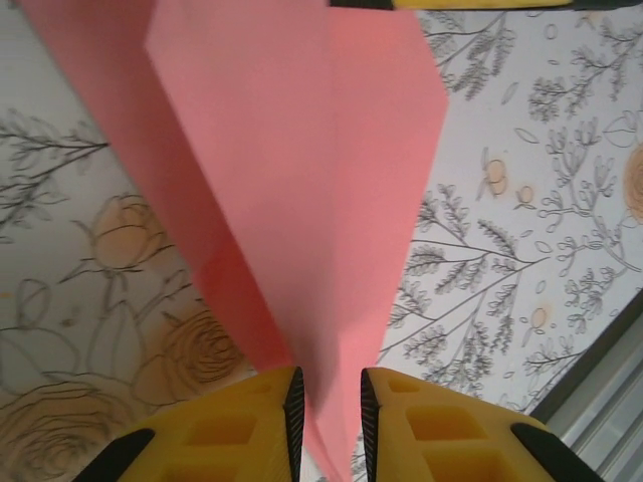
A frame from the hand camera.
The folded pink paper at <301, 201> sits 11.0 cm from the camera.
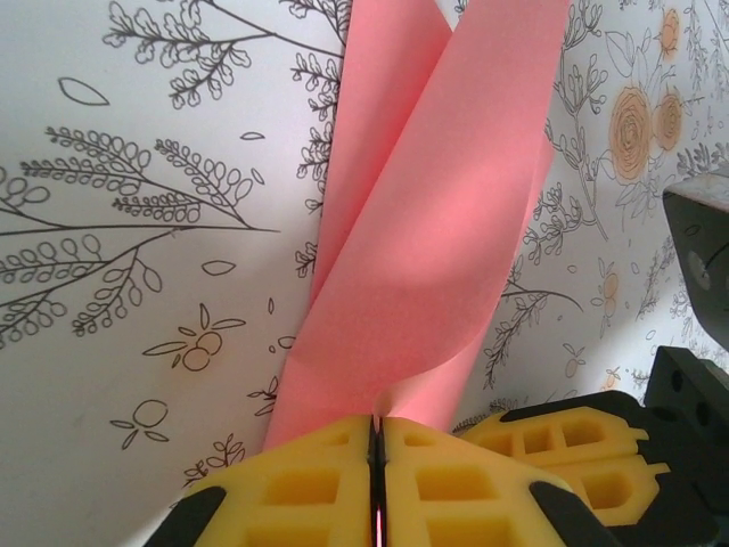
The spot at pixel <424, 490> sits 7.0 cm from the camera.
